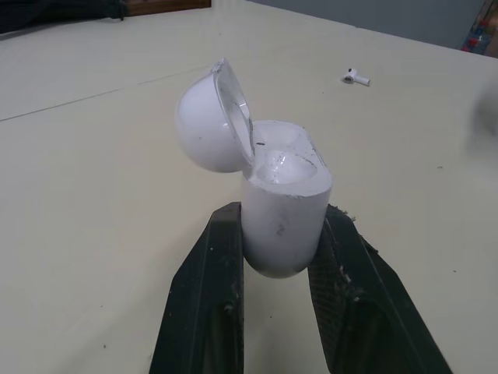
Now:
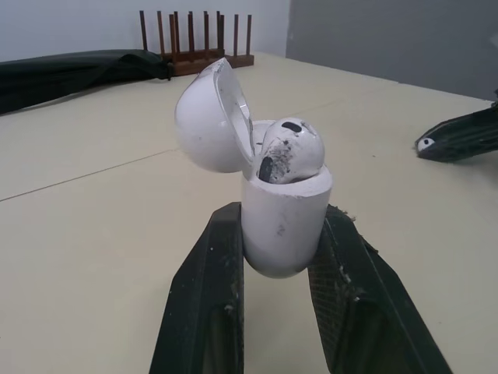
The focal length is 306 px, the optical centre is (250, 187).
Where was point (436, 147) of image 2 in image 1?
moved
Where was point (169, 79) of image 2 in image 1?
[122, 19]
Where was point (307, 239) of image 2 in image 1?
on the gripper
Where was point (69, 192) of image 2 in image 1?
[9, 130]
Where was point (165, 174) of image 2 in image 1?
[112, 112]
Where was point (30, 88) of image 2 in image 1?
out of view
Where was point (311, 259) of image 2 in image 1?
on the gripper
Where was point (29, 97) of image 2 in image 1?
out of view
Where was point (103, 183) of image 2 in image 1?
[46, 121]
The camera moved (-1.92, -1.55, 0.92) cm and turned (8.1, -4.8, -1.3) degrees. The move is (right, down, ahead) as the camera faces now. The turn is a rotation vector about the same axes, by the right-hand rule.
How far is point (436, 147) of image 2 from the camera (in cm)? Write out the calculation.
Same point in image 1: it moved, so can't triangulate
Depth by eye ~ 26.1 cm
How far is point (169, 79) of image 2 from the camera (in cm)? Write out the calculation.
Same point in image 1: (122, 19)
Lens distortion: small
With the camera's turn undone = (122, 19) rotated by (-8.1, 4.8, 1.3) degrees = (161, 73)
Disparity in x = 161 - 169 = -8 px, too small to triangulate
Depth by eye ~ 49.7 cm
